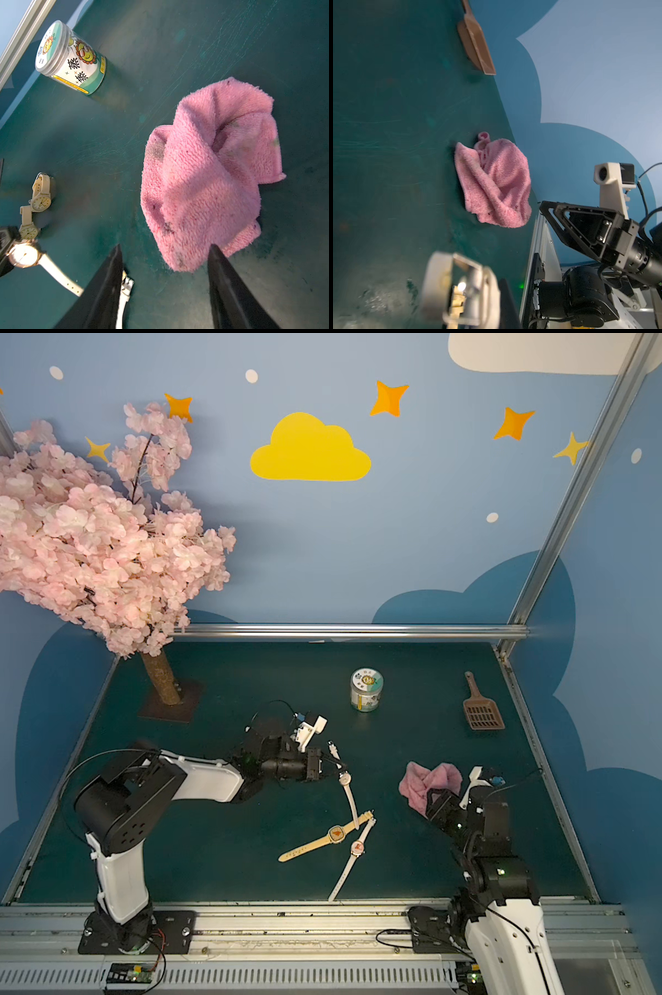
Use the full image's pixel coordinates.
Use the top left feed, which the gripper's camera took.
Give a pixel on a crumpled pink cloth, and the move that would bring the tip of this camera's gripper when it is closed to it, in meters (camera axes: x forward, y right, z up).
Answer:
(208, 177), offset (0.020, 0.029, 0.039)

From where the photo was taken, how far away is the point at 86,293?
63 mm

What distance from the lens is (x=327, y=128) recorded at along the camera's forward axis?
146 mm

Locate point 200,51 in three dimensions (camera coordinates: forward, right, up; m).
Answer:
(0.226, 0.046, 0.133)

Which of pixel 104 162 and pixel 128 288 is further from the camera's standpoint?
pixel 104 162

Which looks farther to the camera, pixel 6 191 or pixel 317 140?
pixel 6 191

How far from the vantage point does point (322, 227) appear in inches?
5.44

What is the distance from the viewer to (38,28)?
43.6cm

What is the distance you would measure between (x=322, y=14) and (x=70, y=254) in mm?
410

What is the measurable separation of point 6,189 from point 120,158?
1.480 ft

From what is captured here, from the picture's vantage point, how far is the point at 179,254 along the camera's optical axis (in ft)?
0.408

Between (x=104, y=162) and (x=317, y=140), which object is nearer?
(x=317, y=140)

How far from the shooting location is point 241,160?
14.7 cm

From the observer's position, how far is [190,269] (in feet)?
0.402

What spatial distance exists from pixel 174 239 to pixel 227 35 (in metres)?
0.214

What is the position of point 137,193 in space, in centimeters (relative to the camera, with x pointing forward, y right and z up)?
(24.2, -3.6, -3.5)

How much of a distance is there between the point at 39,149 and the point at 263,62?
48.3 centimetres

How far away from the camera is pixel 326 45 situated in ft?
0.506

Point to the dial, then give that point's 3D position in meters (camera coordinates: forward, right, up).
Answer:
(23,255), at (0.194, -0.148, -0.088)
